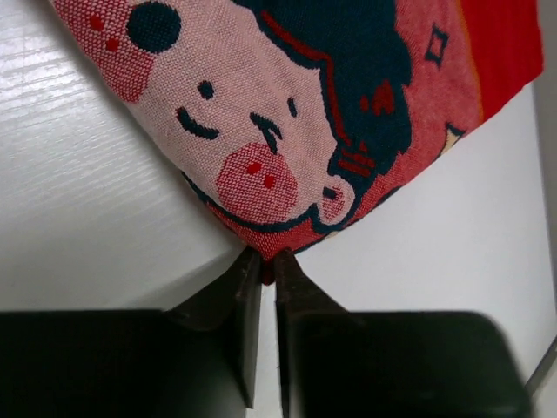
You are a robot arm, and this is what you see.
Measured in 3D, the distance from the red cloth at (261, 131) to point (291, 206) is 3.0 cm.
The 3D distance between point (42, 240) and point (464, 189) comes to 25.7 cm.
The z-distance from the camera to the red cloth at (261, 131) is 12.4 cm.
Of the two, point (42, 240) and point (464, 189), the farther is point (464, 189).
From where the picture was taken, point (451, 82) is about 18.8 cm away.
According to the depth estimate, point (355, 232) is 19.3 cm from the camera.
